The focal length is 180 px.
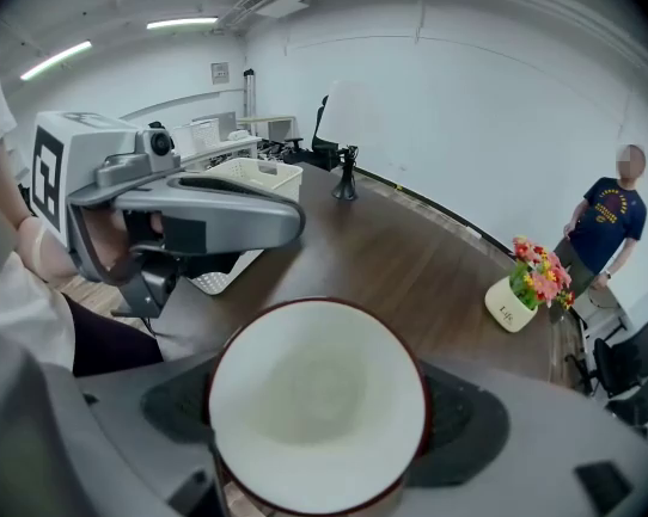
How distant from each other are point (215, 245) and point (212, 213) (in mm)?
18

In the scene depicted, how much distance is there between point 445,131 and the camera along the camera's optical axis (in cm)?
170.7

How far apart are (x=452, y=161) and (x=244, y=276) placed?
263.9 cm

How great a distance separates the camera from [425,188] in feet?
7.494

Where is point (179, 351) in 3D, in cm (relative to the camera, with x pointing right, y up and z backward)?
(-24.8, -16.1, -23.5)

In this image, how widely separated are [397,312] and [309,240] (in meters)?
0.265

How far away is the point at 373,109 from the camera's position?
0.385 m

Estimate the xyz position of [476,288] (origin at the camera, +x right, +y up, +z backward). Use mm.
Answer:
(392, -74, -382)

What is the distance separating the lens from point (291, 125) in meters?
3.273

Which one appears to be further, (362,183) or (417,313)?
(362,183)

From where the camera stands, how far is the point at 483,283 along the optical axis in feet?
1.293

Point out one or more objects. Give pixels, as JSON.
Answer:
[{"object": "white cup", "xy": [316, 405]}]

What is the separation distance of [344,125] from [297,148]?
1.923m

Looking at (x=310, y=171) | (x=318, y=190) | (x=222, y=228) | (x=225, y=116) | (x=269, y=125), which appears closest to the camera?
(x=222, y=228)

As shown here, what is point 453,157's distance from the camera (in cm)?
180.0

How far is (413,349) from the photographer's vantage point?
278 mm

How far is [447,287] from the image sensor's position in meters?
0.378

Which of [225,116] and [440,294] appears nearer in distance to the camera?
[440,294]
